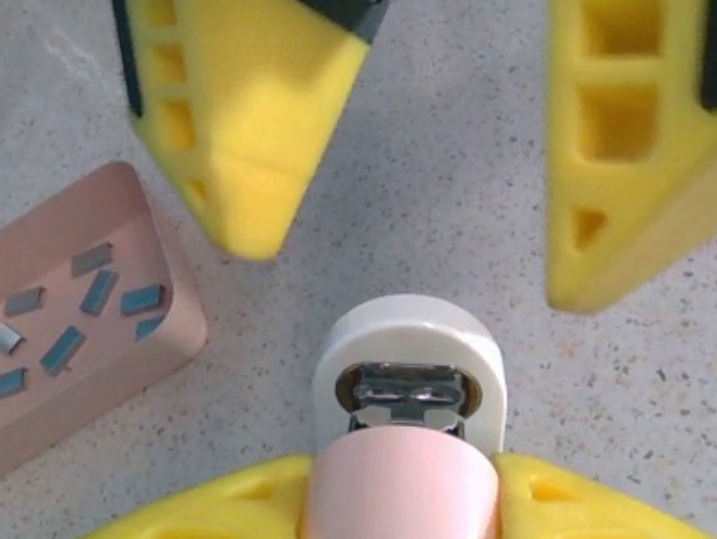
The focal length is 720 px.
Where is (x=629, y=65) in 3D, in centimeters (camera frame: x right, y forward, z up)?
(3.3, 8.5, 2.5)

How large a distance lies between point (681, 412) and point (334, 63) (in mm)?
211

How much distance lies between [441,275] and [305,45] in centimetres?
21.5

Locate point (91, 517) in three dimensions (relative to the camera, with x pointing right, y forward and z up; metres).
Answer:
(-0.132, 0.366, -0.123)

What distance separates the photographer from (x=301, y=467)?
0.085m

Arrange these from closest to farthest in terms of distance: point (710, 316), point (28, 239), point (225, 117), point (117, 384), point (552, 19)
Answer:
point (552, 19) → point (225, 117) → point (710, 316) → point (117, 384) → point (28, 239)

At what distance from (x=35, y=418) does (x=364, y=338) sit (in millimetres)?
321

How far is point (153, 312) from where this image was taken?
41.3cm

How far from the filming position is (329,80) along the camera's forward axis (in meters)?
0.163

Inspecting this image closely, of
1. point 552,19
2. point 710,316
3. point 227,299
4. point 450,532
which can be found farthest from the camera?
point 227,299

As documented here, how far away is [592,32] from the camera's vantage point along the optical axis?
3.55 inches

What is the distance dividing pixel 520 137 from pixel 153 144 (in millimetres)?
270

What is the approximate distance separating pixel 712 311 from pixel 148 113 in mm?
253

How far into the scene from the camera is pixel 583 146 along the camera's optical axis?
0.093 meters

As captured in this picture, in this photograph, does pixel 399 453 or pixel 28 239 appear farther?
pixel 28 239

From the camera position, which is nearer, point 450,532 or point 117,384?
point 450,532

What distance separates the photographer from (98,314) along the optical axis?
42.8 cm

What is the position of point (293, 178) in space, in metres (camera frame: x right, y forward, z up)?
(-0.014, 0.157, 0.020)

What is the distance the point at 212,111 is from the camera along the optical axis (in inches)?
5.45

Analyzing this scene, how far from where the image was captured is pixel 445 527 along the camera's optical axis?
70 mm

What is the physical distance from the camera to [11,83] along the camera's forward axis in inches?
23.34

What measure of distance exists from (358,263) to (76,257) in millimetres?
191

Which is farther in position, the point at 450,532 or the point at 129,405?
the point at 129,405
